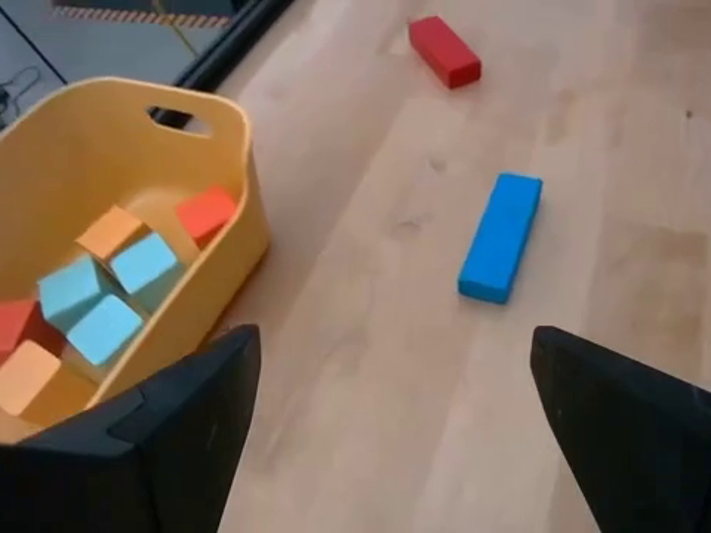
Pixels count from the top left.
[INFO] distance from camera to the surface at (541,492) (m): 0.188
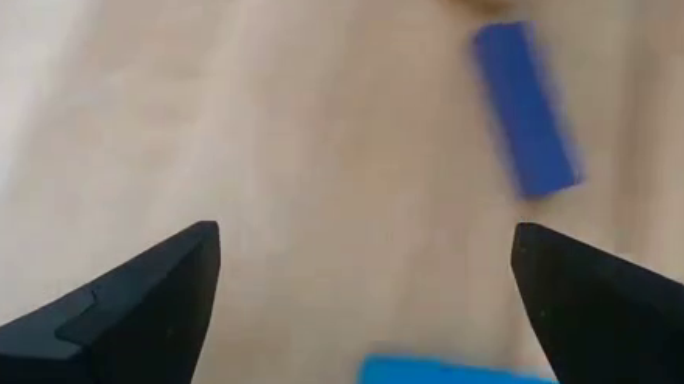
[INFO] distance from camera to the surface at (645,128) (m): 0.253
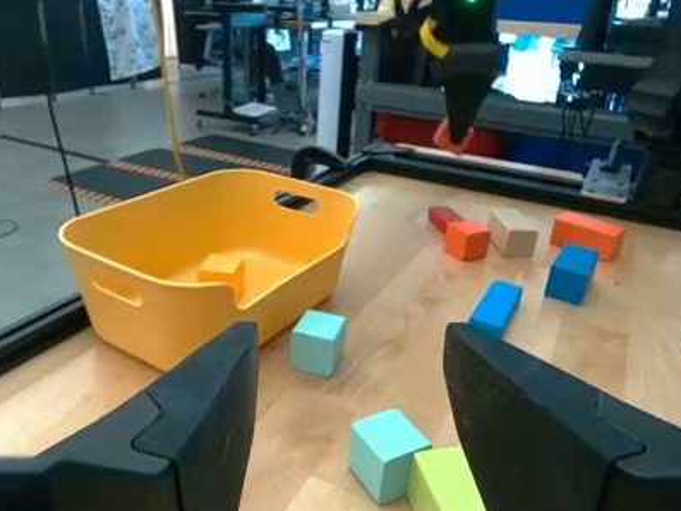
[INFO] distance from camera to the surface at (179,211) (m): 0.455
